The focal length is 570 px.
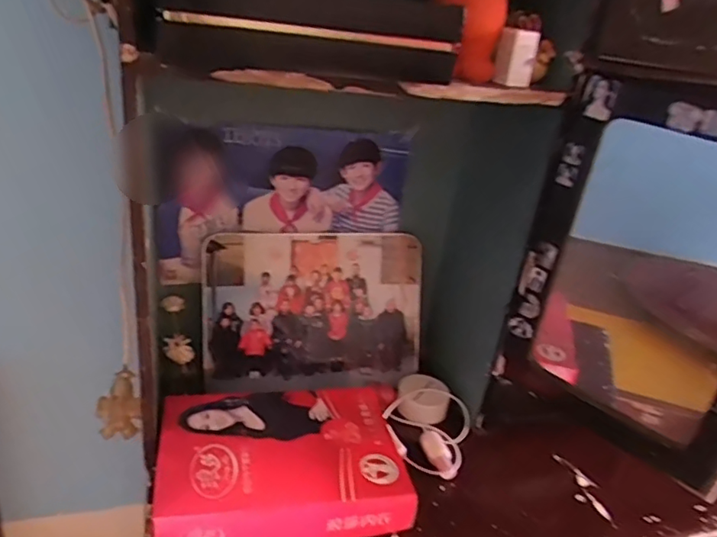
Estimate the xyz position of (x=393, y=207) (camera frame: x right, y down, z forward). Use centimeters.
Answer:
(6.7, -11.5, 108.3)

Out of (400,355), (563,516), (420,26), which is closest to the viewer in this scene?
(420,26)

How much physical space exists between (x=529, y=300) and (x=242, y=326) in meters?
0.50

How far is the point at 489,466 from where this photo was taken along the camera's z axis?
3.208ft

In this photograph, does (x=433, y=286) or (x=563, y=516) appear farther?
(x=433, y=286)

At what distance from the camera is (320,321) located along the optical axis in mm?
1071

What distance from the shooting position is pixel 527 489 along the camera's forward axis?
0.95 metres

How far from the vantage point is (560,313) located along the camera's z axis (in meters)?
1.35

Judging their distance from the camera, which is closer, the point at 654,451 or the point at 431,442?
the point at 654,451

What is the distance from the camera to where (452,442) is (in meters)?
0.98

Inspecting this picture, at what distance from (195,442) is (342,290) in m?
0.39

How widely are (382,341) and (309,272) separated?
205 mm

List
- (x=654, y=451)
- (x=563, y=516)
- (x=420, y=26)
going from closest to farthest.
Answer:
(x=420, y=26) → (x=654, y=451) → (x=563, y=516)

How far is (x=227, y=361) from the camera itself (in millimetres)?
1019

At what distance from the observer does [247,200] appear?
995 millimetres

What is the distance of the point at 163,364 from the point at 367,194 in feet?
1.56

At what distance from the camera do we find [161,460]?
2.606ft

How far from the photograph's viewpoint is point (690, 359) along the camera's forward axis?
2429 millimetres

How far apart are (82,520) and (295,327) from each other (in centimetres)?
69.8

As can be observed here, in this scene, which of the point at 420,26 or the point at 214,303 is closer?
the point at 420,26

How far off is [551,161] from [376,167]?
0.33 metres

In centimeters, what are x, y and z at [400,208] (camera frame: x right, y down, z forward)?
(8.0, -11.4, 108.4)

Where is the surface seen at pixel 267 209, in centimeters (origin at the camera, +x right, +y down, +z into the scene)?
(-16.1, -10.5, 100.7)
